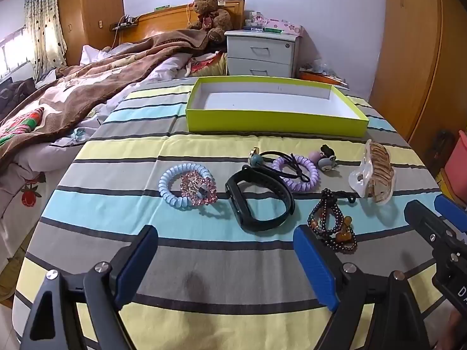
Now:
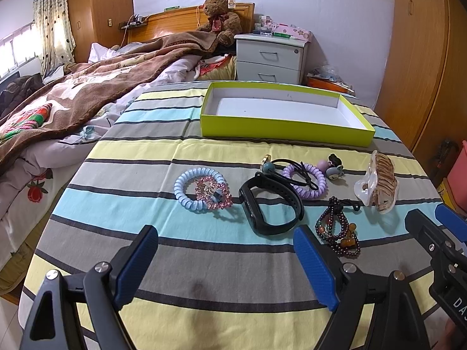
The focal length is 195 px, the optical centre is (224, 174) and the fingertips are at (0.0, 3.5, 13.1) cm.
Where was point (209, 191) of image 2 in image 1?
[194, 187]
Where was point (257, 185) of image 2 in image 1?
[245, 179]
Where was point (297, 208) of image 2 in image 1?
[288, 202]
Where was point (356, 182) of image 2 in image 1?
[351, 173]
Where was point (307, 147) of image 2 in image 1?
[298, 139]
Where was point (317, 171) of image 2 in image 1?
[308, 163]
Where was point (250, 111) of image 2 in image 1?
[239, 104]
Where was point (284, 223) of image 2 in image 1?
[273, 218]
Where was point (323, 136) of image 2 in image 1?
[315, 127]
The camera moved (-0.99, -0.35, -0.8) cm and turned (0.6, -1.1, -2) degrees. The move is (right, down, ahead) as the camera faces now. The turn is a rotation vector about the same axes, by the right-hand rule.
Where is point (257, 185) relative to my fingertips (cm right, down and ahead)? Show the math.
Match in image 1: (245, 179)
Lens distortion: small
With the camera's turn undone = (245, 179) rotated by (-0.6, 1.1, 2) degrees = (249, 182)
Parallax in x = 249 - 257 = -8 px, too small to triangulate
Estimated depth ≈ 19.7 cm
Right of the camera = (x - centre x) * depth / focal length = (257 - 224) * 19.7 / 195 = 3.3 cm
Down from the camera = (y - centre y) * depth / focal length = (185 - 174) * 19.7 / 195 = 1.1 cm
Offset = (right, down, depth) - fingertips = (3.3, 1.1, 19.7) - (0.0, 3.5, 13.1) = (3.3, -2.4, 6.6) cm
Between the fingers? no
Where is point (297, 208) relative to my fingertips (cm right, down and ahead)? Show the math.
Match in image 1: (288, 202)
Lens distortion: small
With the camera's turn undone = (288, 202) rotated by (-0.6, 1.1, 2) degrees = (291, 207)
Parallax in x = 291 - 297 = -6 px, too small to triangulate
Estimated depth ≈ 16.8 cm
Right of the camera ≈ 6.7 cm
Down from the camera ≈ 3.2 cm
Offset = (right, down, depth) - fingertips = (6.7, 3.2, 16.8) - (0.0, 3.5, 13.1) = (6.7, -0.3, 3.7) cm
Between the fingers? no
